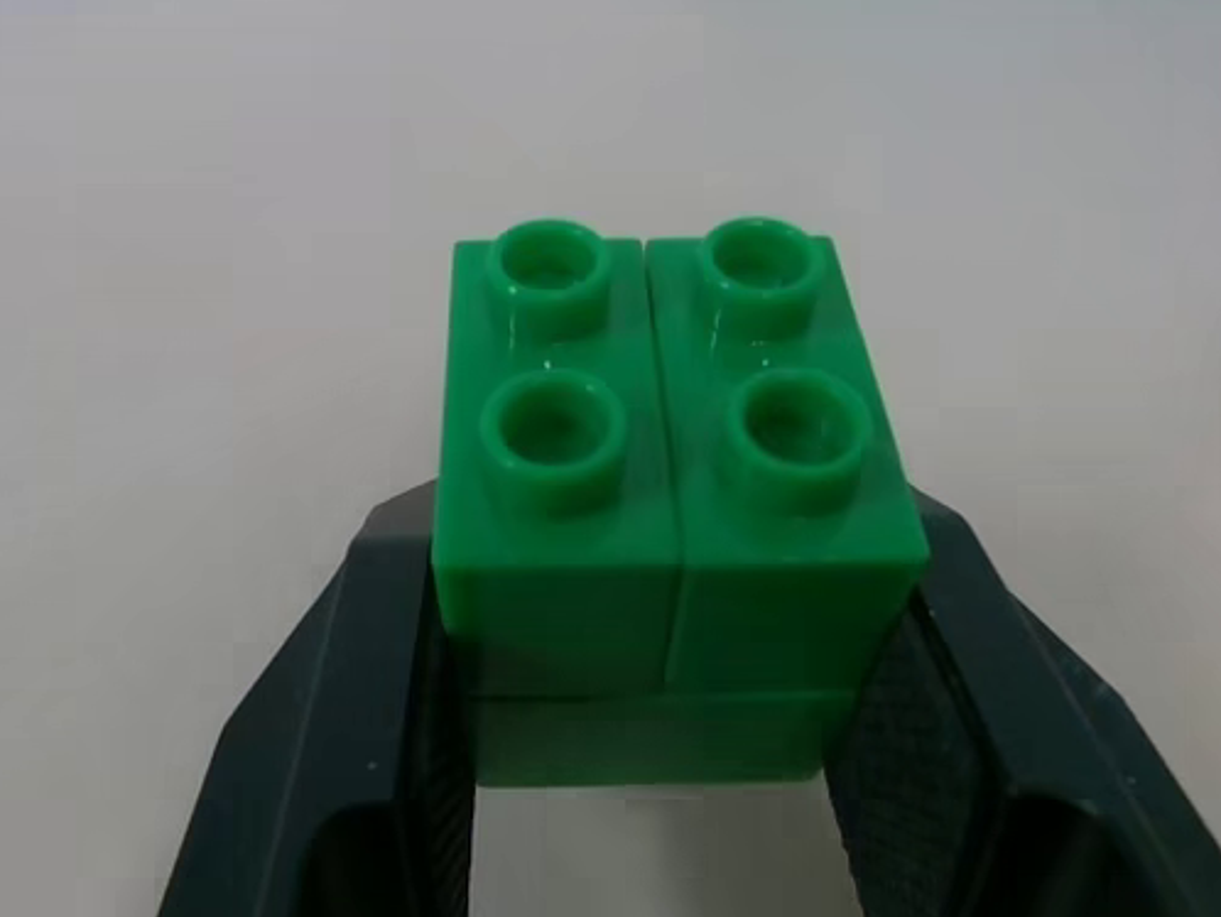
Q1. Give the pixel coordinates of a green cube.
A1. 673,491

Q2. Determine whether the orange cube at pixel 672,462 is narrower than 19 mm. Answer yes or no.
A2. I can't find the orange cube in this picture.

